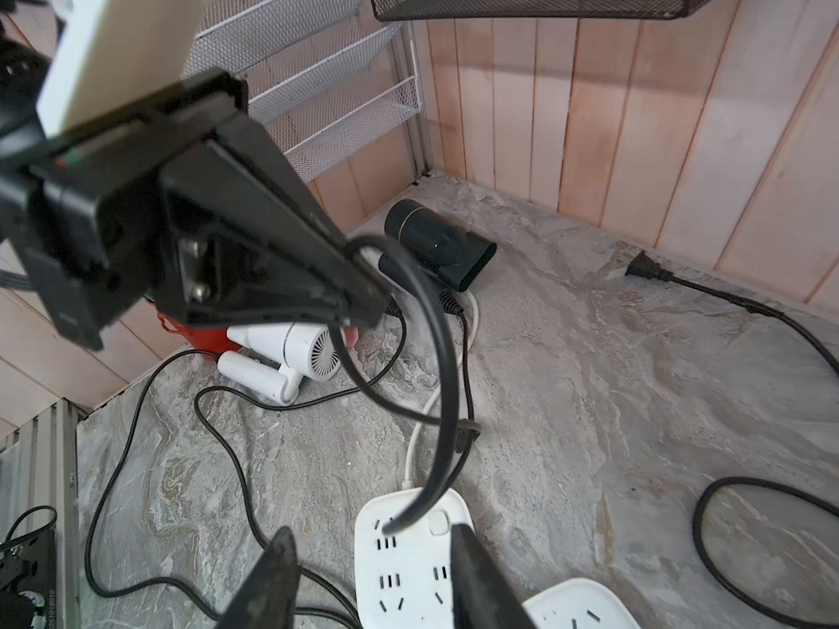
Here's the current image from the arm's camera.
Pointing the TCP at the white square power strip seen at (403, 563) means moving it in the image down.
From the hand's current position, the black plug seen at (643, 268) is to the right.
The white square power strip seen at (403, 563) lies at roughly 29 cm from the camera.
With respect to the fingers, the white square power strip seen at (403, 563) is located on the right.
